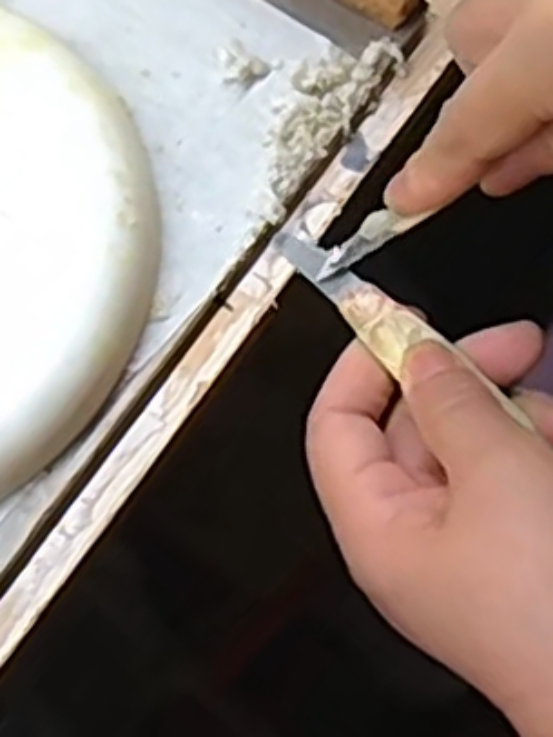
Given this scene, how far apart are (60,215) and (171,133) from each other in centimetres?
4.9

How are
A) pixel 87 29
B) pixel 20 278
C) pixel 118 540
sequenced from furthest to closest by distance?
1. pixel 118 540
2. pixel 87 29
3. pixel 20 278

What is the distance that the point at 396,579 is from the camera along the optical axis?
269 millimetres

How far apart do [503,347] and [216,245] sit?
0.086 m

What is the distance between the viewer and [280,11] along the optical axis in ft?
1.077

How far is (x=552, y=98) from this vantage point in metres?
0.239

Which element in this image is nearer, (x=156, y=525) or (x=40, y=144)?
(x=40, y=144)

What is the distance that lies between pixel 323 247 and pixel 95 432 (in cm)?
8.5

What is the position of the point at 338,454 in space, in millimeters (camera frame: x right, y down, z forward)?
(16, 22, 291)

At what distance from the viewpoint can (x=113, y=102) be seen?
0.306 meters

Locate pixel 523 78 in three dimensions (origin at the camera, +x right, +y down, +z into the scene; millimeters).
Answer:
(57, -66, 239)

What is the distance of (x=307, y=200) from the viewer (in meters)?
0.320

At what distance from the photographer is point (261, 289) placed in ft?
1.026

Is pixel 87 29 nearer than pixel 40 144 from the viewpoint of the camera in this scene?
No

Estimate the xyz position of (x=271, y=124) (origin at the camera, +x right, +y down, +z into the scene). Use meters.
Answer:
(-0.002, -0.074, 0.318)

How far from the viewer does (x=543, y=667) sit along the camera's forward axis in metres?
0.244

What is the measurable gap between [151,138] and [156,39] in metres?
0.036

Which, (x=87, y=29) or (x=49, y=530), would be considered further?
(x=87, y=29)

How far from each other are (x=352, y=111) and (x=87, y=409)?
0.120 meters

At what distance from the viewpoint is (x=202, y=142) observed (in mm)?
318

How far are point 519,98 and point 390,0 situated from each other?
9.0cm

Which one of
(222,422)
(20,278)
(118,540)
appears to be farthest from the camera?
(222,422)

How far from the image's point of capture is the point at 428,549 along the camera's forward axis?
25.8 centimetres
